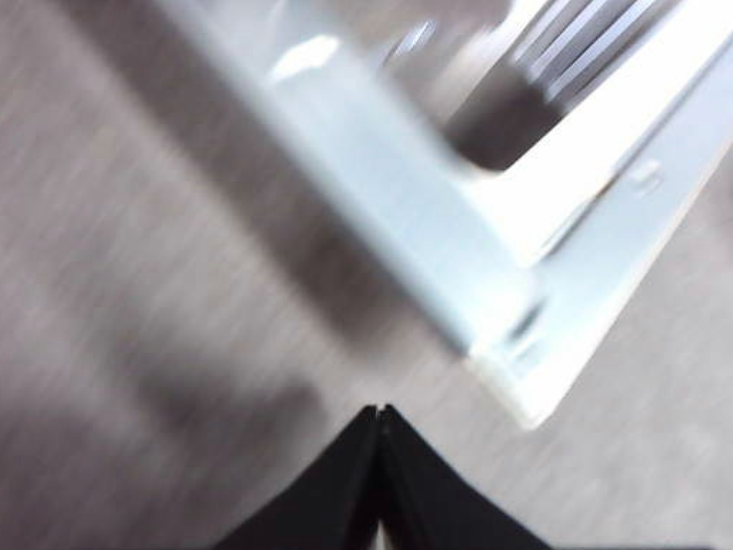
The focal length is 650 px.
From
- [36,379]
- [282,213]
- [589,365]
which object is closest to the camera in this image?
[36,379]

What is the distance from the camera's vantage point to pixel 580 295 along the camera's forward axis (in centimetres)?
14.2

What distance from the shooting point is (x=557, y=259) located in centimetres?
14.4

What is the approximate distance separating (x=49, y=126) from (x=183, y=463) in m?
0.082

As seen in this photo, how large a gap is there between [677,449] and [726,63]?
0.447ft

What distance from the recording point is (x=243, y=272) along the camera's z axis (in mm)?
159

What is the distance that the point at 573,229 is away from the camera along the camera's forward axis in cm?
15.2

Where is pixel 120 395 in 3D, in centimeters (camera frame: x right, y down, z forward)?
(-5.0, 2.5, 13.4)

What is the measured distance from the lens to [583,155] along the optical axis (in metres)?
0.170

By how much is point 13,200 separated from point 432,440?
11.1 cm

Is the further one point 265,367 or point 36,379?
point 265,367

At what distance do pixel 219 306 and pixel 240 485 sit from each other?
41mm

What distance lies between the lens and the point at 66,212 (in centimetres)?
14.4

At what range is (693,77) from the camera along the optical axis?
0.711 ft

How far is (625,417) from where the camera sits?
20.3 cm

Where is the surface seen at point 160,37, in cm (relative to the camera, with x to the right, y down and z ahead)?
(-5.4, -6.2, 17.4)

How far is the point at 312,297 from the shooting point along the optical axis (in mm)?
165

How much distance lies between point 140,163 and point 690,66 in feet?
0.591

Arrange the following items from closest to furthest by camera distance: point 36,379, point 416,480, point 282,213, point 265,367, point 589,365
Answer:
point 416,480
point 36,379
point 265,367
point 282,213
point 589,365

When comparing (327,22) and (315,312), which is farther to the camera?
(315,312)

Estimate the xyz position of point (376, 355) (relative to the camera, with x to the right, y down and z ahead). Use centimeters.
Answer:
(0.3, 2.1, 16.8)

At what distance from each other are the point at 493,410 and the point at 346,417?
1.82 inches

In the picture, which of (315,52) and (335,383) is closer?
(315,52)
